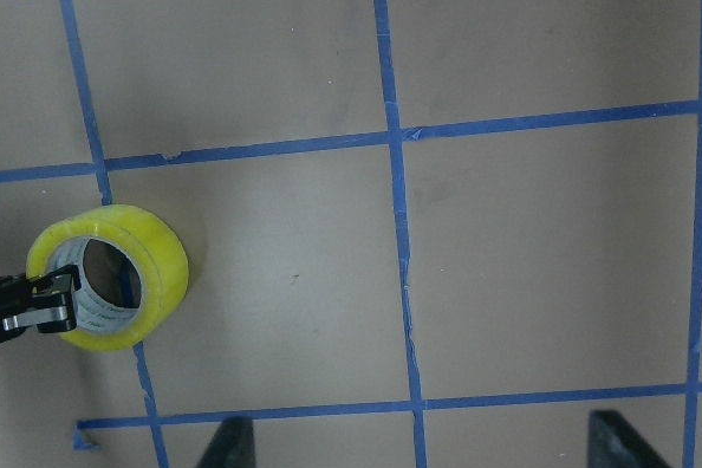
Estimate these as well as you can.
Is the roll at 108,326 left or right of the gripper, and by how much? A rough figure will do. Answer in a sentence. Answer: Taken left-right from the claw, the roll at 108,326 is located 23 cm left.
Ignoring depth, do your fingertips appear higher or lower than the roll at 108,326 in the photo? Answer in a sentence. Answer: The fingertips are lower in the photo.
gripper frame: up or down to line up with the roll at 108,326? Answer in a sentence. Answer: In gripper coordinates, the vertical direction toward the roll at 108,326 is down.
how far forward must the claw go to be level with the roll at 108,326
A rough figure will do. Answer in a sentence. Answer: Counting only the direction the gripper points, the roll at 108,326 is ahead of the jaw tips by 28 cm.
